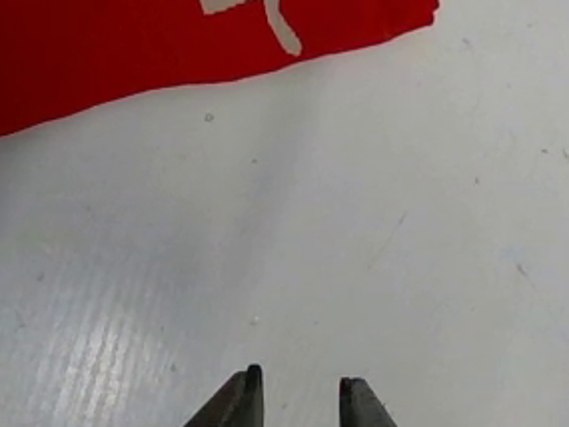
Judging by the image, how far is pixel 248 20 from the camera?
0.27 metres

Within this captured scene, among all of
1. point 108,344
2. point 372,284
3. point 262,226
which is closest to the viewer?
point 108,344

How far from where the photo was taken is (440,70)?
12.85 inches

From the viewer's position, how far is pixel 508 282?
34.9 centimetres

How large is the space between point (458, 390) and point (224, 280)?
0.410 ft

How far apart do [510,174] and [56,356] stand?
208mm

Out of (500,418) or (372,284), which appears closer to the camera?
(372,284)

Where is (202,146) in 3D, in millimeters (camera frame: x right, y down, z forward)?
(-28, -22, 277)

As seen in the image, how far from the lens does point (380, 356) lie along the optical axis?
316 millimetres

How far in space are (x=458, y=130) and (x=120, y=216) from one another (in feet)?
0.49

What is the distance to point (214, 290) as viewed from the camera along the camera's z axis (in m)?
0.28

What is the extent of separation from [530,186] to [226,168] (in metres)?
0.15

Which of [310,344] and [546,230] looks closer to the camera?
[310,344]

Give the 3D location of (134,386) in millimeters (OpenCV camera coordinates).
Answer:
(-51, 60, 267)

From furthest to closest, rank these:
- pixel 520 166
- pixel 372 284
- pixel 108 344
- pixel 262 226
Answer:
pixel 520 166, pixel 372 284, pixel 262 226, pixel 108 344

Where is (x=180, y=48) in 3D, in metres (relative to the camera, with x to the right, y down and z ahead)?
(-0.033, -0.053, 0.263)

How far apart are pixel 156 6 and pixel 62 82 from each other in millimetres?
39

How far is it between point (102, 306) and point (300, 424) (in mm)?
92

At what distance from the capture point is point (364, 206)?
310 mm

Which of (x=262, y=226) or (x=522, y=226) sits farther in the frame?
(x=522, y=226)

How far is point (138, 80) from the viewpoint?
0.843 ft

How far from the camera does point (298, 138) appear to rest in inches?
11.64

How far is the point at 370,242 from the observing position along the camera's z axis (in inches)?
12.30
